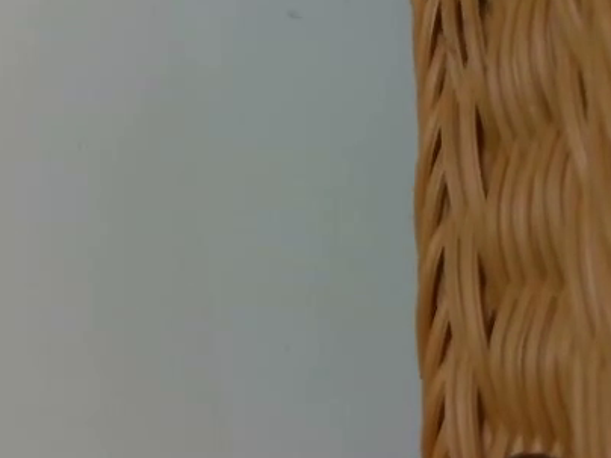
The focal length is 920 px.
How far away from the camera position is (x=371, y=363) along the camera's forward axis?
1.100ft

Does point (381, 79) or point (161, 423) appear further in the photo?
point (381, 79)

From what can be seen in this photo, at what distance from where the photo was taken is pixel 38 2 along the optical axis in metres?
0.317

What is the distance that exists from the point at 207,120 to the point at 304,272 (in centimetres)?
6.5

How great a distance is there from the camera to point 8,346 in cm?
27.8

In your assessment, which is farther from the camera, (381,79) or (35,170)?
(381,79)

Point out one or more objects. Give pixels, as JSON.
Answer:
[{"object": "tan woven wicker basket", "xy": [560, 219]}]

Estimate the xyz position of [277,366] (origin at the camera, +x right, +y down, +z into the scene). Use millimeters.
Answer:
(-10, 47, 318)

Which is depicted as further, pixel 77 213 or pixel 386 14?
pixel 386 14

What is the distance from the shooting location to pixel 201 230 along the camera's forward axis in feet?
1.048

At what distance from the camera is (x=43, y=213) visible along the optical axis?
29.5cm

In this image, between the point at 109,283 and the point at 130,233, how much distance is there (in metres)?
0.019

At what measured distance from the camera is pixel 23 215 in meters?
0.292

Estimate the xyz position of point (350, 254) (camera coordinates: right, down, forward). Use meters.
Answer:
(0.017, 0.010, 0.345)

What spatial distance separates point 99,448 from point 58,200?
0.264ft

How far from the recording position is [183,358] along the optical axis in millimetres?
303

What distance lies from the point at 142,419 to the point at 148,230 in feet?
0.207

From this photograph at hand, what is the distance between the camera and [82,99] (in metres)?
0.314
